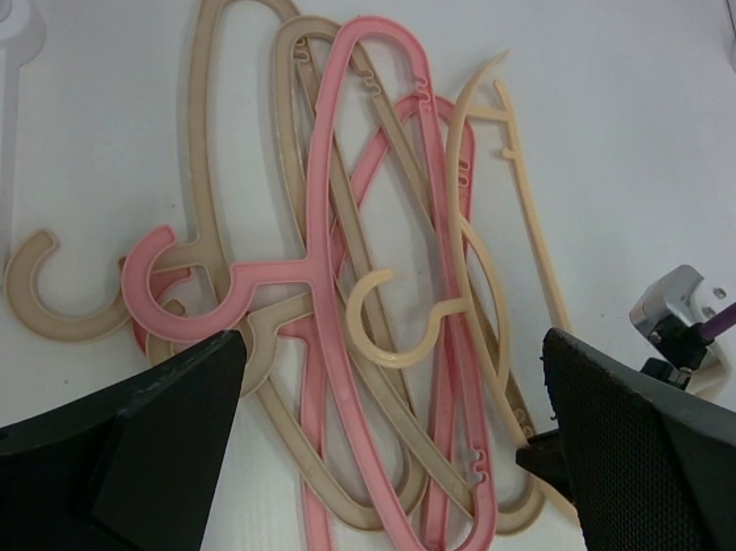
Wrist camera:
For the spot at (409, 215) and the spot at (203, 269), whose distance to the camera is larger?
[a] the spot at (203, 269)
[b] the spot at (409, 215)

[b]

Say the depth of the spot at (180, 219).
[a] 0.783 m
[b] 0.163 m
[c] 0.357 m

[c]

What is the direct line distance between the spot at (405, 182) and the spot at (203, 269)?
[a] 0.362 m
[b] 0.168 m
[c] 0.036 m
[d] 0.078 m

[b]

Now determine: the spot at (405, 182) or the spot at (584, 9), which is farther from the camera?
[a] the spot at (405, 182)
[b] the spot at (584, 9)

[b]

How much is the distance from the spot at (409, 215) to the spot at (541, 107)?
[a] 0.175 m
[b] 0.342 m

[a]

